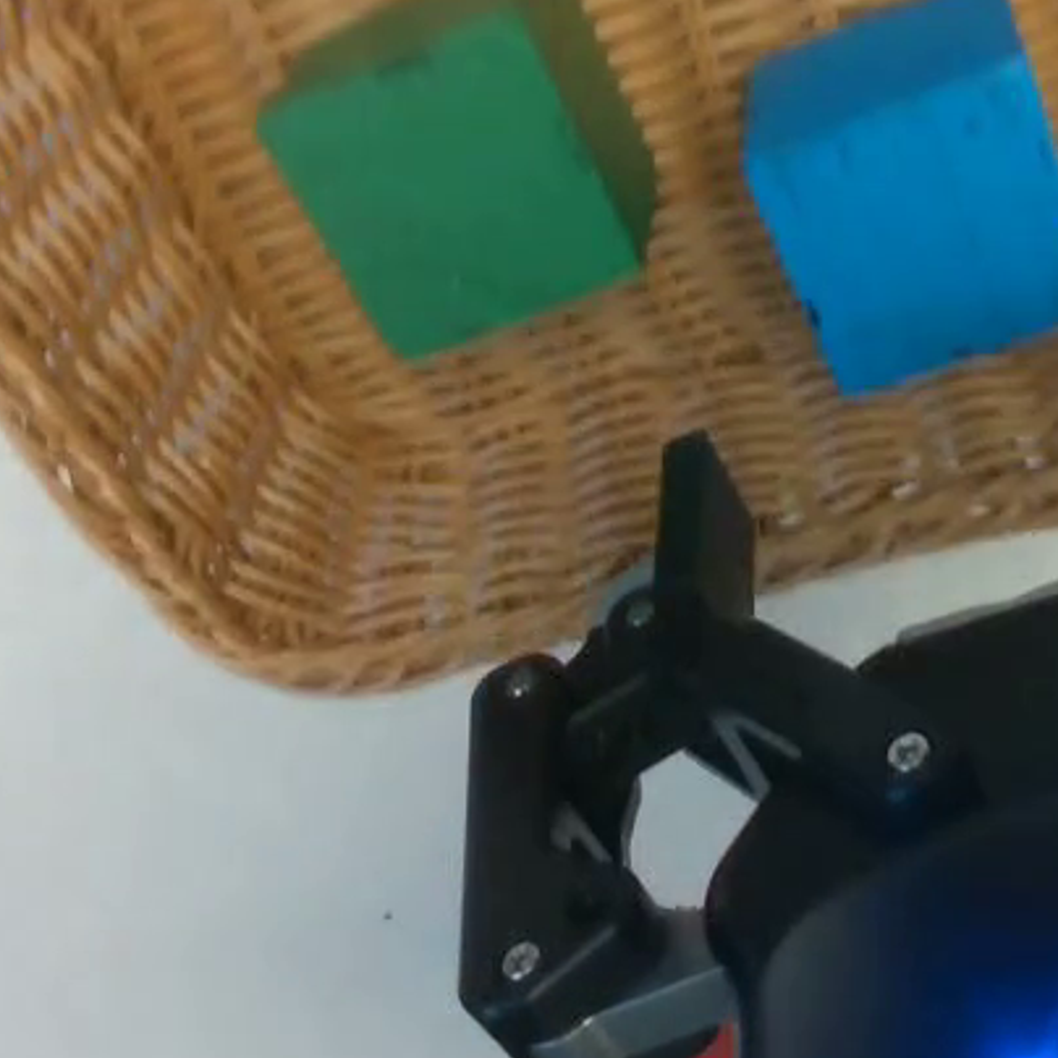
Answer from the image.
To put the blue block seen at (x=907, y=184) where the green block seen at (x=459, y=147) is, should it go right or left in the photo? left
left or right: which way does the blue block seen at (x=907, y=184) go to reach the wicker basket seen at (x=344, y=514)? left
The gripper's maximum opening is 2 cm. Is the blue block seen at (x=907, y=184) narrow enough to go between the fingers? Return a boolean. false
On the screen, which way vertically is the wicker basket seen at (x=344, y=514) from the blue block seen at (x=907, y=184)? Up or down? down
